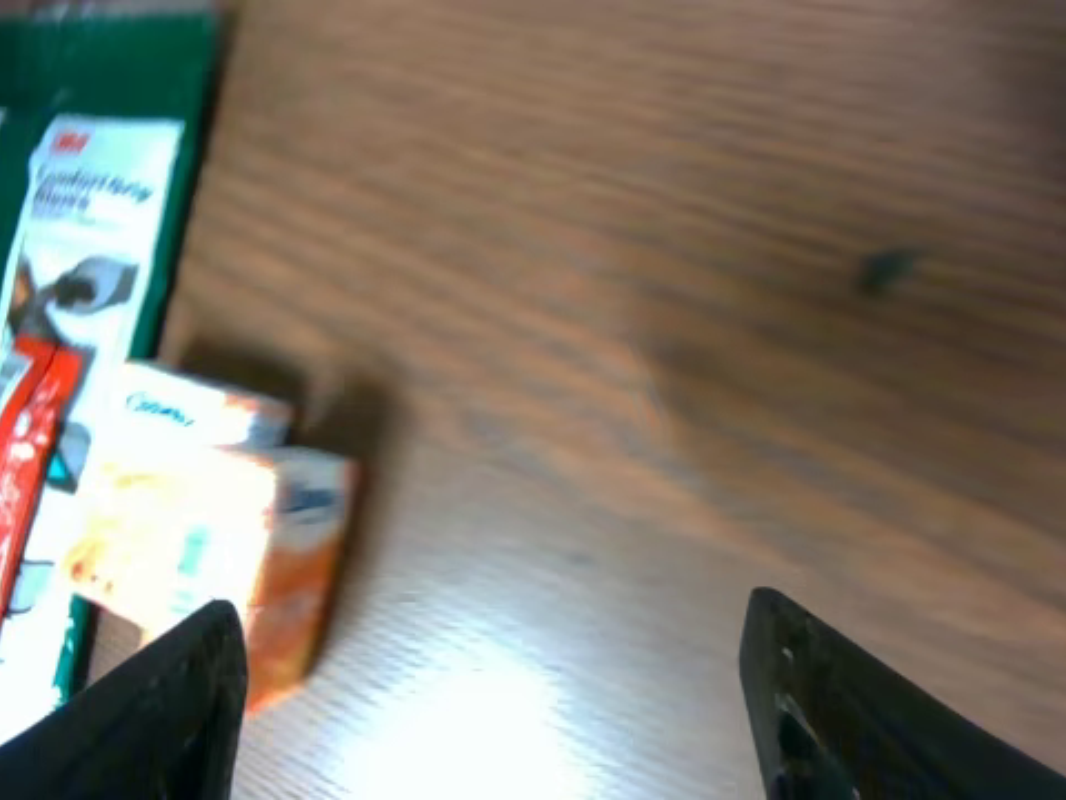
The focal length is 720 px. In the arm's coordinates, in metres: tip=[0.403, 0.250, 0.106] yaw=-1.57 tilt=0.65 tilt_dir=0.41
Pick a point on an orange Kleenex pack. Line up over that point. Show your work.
Orange Kleenex pack: pixel (212, 503)
Going straight down, the gripper lands at: (598, 583)
Error right in the picture: about -0.089 m
Error up in the picture: about 0.021 m
Picture right, in the arm's axes = (cos(yaw), sin(yaw)) = (cos(-1.57), sin(-1.57)) = (0.001, -1.000)
Picture up, in the arm's axes = (-sin(yaw), cos(yaw)) = (1.000, 0.001)
Move = error right * picture right + error up * picture up = -0.089 * (0.001, -1.000) + 0.021 * (1.000, 0.001) = (0.021, 0.089) m
Goal = tip + move = (0.403, 0.250) + (0.021, 0.089) = (0.424, 0.339) m
Length of the move = sqrt(0.021^2 + 0.089^2) = 0.091 m
Already lined up (within 0.02 m)? 0.091 >= 0.02, so no
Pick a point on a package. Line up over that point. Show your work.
Package: pixel (54, 174)
Going straight down, the gripper lands at: (598, 583)
Error right in the picture: about -0.195 m
Error up in the picture: about 0.142 m
Picture right, in the arm's axes = (cos(yaw), sin(yaw)) = (cos(-1.57), sin(-1.57)) = (0.001, -1.000)
Picture up, in the arm's axes = (-sin(yaw), cos(yaw)) = (1.000, 0.001)
Move = error right * picture right + error up * picture up = -0.195 * (0.001, -1.000) + 0.142 * (1.000, 0.001) = (0.142, 0.195) m
Goal = tip + move = (0.403, 0.250) + (0.142, 0.195) = (0.545, 0.445) m
Length of the move = sqrt(0.142^2 + 0.195^2) = 0.241 m
Already lined up (within 0.02 m)? 0.241 >= 0.02, so no
